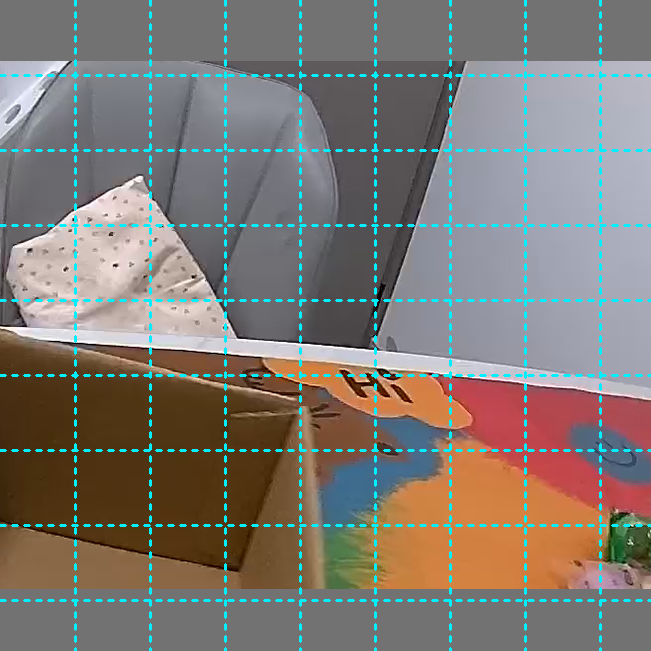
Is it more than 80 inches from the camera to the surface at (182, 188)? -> No
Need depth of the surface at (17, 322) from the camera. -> About 37.1 inches
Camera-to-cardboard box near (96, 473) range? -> About 12.1 inches
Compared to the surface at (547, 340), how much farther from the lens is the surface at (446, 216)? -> About 17.8 inches
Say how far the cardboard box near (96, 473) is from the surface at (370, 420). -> About 10.2 inches
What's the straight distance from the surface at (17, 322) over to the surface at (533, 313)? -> About 44.9 inches
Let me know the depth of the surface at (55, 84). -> About 38.2 inches
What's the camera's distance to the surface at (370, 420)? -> About 20.9 inches
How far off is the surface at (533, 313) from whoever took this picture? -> About 65.1 inches
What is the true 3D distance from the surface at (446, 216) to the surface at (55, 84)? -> About 50.8 inches
